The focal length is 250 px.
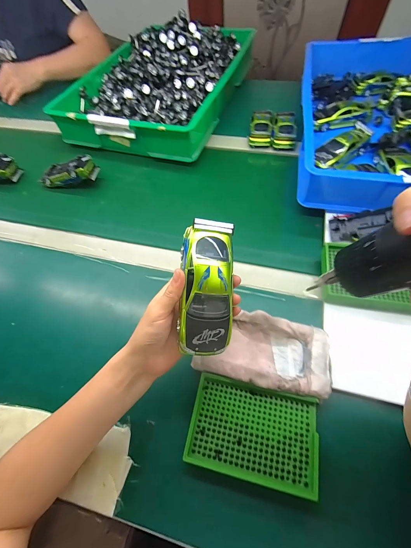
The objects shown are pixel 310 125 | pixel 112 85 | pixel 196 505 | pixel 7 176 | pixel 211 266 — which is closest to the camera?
pixel 211 266

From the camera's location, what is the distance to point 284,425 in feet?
0.921

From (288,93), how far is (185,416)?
0.977 meters

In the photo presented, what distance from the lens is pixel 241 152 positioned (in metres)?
0.577

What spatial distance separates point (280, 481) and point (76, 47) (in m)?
1.192

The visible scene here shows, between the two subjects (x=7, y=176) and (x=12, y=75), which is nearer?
(x=7, y=176)

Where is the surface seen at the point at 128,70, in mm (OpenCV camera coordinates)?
(-215, -565, 684)

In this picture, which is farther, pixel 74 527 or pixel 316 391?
pixel 74 527

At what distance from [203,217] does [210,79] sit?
0.322 meters

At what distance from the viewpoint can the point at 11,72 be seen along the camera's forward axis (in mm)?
697

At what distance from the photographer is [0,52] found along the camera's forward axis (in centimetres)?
77.2

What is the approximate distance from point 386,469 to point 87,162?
0.661m

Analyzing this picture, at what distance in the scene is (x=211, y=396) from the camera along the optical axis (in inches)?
11.84

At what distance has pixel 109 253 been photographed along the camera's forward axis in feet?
1.437

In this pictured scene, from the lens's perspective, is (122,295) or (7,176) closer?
(122,295)

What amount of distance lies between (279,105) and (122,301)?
84.4cm

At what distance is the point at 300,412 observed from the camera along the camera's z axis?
0.936 feet

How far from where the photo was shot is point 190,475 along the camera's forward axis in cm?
27.7

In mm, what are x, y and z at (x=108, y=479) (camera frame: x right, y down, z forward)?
(-107, 226, 276)

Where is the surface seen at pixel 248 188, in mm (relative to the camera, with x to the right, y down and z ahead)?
(107, -215, 616)

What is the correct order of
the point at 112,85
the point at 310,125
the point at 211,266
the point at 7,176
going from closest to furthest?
the point at 211,266, the point at 310,125, the point at 7,176, the point at 112,85

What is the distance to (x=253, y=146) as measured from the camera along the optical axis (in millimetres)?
558

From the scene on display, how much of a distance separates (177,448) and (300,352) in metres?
0.185
